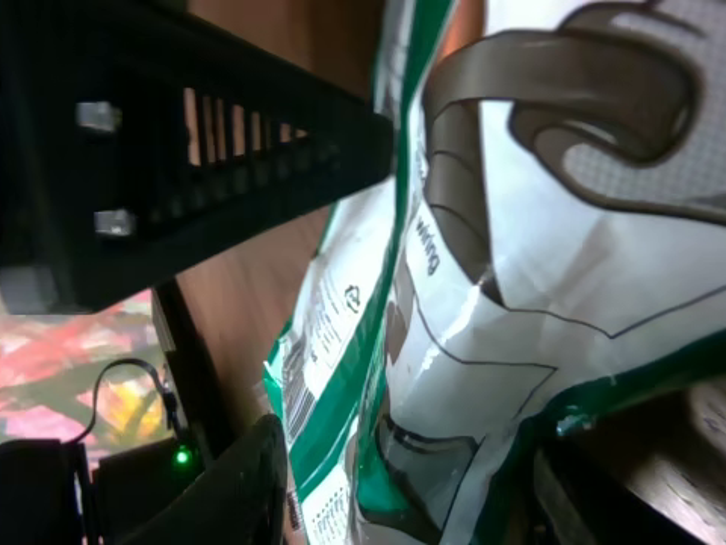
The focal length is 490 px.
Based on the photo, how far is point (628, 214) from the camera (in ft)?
0.216

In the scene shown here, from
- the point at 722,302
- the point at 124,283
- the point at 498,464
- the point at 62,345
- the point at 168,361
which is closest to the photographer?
the point at 722,302

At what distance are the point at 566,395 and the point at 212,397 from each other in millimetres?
353

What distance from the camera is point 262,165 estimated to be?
0.112 meters

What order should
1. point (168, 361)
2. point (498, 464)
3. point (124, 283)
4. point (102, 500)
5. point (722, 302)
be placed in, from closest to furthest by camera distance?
point (722, 302) < point (498, 464) < point (124, 283) < point (102, 500) < point (168, 361)

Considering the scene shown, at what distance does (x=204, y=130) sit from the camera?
0.349ft

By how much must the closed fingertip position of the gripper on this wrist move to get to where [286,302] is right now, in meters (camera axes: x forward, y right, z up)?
(0.142, -0.040, 0.020)

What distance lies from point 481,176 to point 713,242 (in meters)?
0.032

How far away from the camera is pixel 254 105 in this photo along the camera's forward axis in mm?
105

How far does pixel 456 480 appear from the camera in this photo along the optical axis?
0.287 feet

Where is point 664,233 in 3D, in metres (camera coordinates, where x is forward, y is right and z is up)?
(0.064, 0.041, 0.005)

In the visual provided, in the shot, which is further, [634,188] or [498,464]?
[498,464]

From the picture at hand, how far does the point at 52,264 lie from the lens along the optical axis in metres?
0.099

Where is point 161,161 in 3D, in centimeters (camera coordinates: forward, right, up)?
(10.5, -4.3, 2.4)

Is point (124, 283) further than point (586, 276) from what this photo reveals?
Yes

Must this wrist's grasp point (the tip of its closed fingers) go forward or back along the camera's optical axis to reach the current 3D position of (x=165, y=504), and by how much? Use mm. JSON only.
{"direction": "forward", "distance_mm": 240}

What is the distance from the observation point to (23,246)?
98mm

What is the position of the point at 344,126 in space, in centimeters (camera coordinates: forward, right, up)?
(11.4, -0.4, 3.4)

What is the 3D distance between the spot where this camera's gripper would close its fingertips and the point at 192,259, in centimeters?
5.9

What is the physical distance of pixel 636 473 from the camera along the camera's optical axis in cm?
9.1

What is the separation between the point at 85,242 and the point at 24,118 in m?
0.025

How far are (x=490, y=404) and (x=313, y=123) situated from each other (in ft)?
0.233

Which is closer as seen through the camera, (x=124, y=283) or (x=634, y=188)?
(x=634, y=188)

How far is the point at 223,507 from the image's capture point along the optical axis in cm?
6.2

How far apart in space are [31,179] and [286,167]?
49 mm

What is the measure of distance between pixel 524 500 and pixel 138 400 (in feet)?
3.780

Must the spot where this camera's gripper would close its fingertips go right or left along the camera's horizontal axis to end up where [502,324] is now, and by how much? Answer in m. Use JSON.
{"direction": "right", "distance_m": 0.018}
